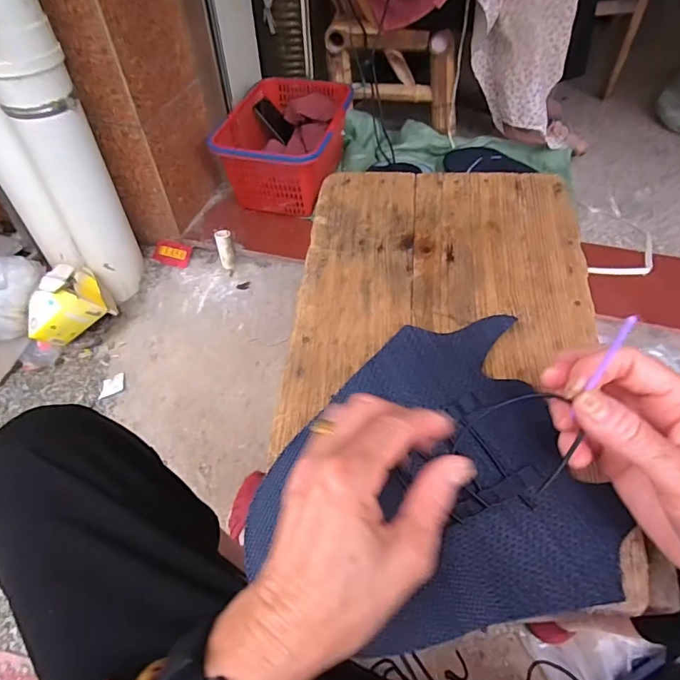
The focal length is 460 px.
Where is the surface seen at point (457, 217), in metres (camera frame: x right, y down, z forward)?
(0.109, -0.113, 0.433)

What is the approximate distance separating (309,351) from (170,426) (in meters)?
0.554

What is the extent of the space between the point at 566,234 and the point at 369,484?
0.315m

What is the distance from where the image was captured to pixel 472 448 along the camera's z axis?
319mm

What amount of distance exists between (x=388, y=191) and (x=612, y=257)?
2.330 feet

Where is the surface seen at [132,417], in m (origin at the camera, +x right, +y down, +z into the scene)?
(-0.382, 0.142, 0.852)

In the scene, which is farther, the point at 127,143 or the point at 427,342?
the point at 127,143

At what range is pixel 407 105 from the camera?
3.790ft

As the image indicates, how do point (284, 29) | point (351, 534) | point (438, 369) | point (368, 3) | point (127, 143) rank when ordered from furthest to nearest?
point (284, 29) → point (368, 3) → point (127, 143) → point (438, 369) → point (351, 534)

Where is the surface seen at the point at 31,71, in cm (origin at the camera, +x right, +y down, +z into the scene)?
(-44.1, -38.4, 67.2)

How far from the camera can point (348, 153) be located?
116.0 centimetres

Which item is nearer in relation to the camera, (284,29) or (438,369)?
(438,369)

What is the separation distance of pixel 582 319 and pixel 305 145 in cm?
85.9

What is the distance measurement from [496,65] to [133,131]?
2.536 feet

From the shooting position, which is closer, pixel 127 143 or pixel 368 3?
pixel 127 143

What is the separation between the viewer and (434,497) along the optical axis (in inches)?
9.34

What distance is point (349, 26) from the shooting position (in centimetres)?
102.0

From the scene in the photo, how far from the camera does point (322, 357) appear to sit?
36.8 cm

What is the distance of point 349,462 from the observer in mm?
221

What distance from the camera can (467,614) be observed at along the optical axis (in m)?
0.254

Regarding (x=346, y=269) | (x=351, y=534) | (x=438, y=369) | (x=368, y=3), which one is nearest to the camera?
(x=351, y=534)

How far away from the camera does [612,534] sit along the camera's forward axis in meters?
0.281

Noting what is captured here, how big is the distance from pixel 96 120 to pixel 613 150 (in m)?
1.200
